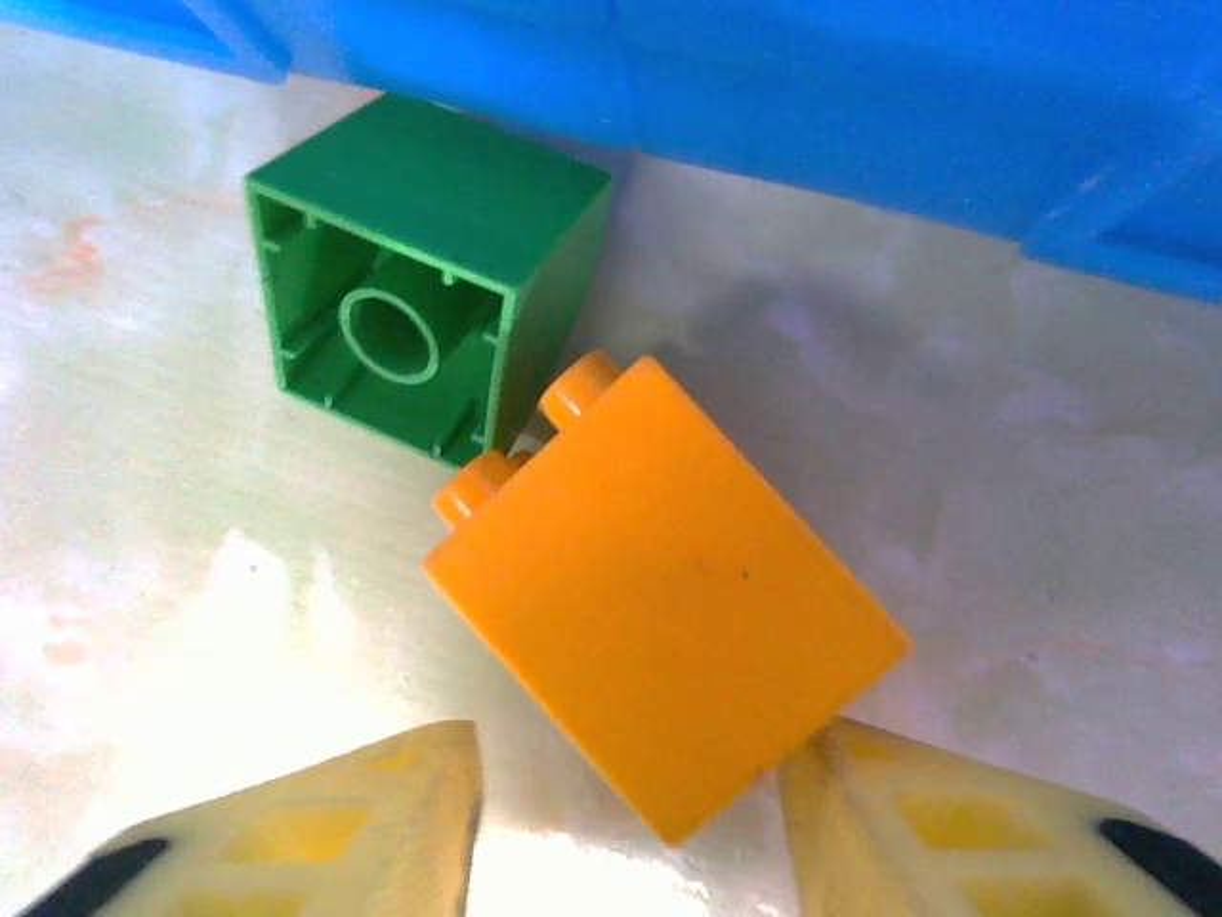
Would the green lego at (426, 239) have to shift left in the image to move horizontally toward the orange lego at (631, 564)?
Answer:
no
Printing this photo line by line beginning at the top, would the green lego at (426, 239) start printing earlier than the orange lego at (631, 564)?
Answer:
yes
If the camera pans steadily, which direction, right or left, makes the green lego at (426, 239) drop out of view soonest?
Answer:
right
